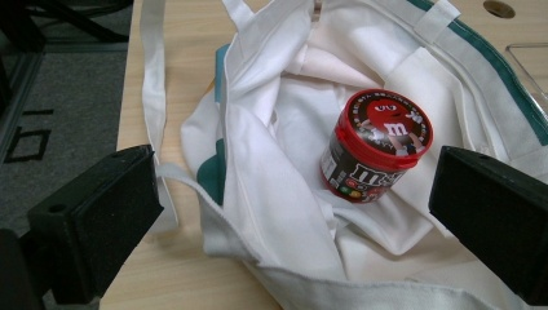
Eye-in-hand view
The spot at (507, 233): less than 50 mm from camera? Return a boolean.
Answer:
False
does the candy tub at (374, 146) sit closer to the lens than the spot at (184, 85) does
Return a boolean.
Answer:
True
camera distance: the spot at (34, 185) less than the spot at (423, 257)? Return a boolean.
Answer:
False
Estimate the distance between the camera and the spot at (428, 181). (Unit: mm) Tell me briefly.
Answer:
Depth: 251 mm.
